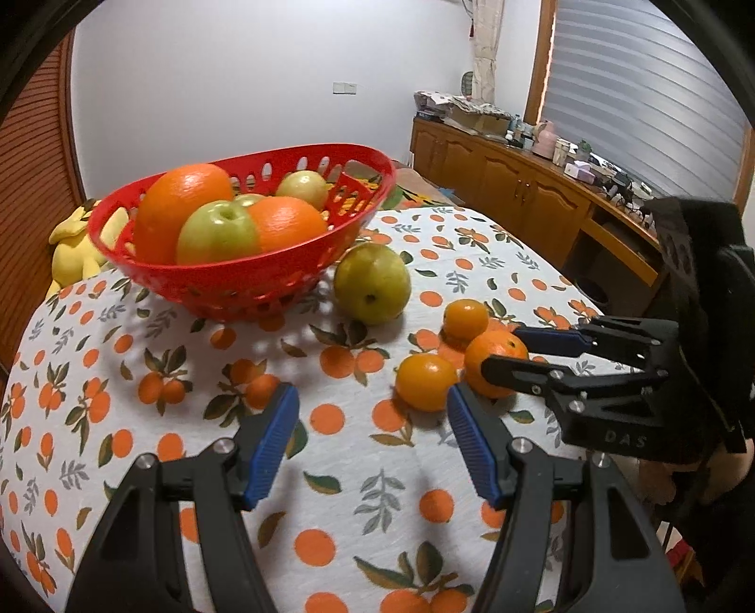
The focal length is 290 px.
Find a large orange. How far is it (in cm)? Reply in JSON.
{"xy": [182, 190], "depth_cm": 14.7}
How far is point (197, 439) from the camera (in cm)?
14.0
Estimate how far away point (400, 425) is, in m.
0.17
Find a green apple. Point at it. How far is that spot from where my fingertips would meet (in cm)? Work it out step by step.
Where the fingertips would meet: pixel (374, 388), depth: about 13.1 cm
Green apple: pixel (371, 284), depth: about 19.1 cm
Ahead = object depth - fingertip depth = 19.1 - 13.1 = 6.0 cm
Right of the fingertips: about -0.3 cm
Down from the fingertips: about -5.4 cm
Distance = sqrt(ahead^2 + right^2 + down^2) = sqrt(6.0^2 + (-0.3)^2 + (-5.4)^2) = 8.1 cm
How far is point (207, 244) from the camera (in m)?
0.13
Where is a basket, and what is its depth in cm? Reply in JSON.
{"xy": [260, 286], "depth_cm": 15.5}
